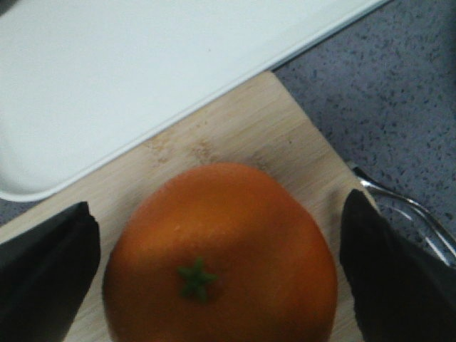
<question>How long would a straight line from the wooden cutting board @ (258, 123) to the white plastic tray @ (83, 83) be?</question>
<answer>10.3 centimeters.</answer>
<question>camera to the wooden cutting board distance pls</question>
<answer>16.3 centimeters.</answer>
